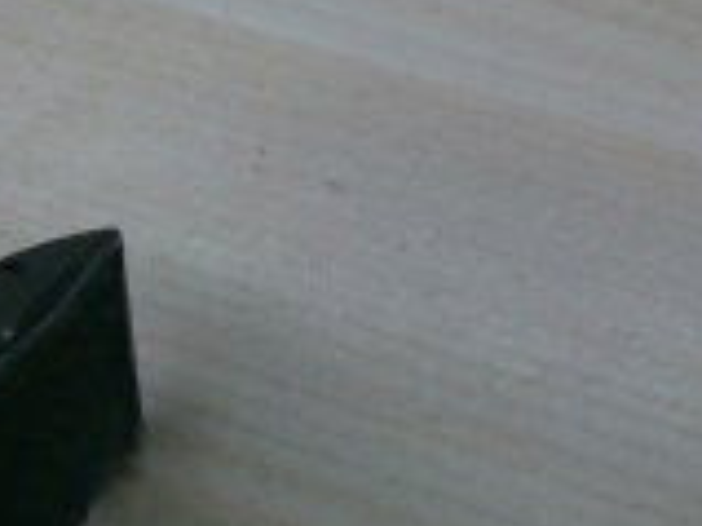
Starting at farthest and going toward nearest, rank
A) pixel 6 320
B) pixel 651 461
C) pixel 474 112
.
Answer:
pixel 474 112, pixel 651 461, pixel 6 320

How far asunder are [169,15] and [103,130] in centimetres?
1.9

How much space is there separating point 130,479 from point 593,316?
5.4 centimetres

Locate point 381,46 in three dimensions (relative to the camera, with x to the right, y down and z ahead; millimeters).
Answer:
(4, -29, 128)

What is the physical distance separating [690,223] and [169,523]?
0.068 meters

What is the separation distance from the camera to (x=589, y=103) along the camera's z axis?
0.121 meters

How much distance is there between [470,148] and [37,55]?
0.195 ft

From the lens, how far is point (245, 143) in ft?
0.403

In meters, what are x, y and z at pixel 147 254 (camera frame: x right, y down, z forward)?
(-0.024, -0.001, 0.117)

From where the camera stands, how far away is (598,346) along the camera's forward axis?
0.107 metres

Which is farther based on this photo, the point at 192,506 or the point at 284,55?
the point at 284,55

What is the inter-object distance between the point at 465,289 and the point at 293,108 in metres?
0.034

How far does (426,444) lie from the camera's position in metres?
0.104

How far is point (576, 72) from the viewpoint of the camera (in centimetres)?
12.3

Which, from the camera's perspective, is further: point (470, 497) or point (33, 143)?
point (33, 143)

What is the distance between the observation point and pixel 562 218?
0.114m

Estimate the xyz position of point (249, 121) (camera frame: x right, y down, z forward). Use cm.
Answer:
(-1.3, -1.8, 12.4)

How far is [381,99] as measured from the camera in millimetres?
124

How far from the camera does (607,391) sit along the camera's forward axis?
4.13 inches

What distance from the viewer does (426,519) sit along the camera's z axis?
0.101 meters

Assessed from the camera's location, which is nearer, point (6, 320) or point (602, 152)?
point (6, 320)

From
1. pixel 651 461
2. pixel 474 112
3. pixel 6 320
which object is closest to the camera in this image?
pixel 6 320

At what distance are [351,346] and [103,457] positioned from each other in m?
0.032
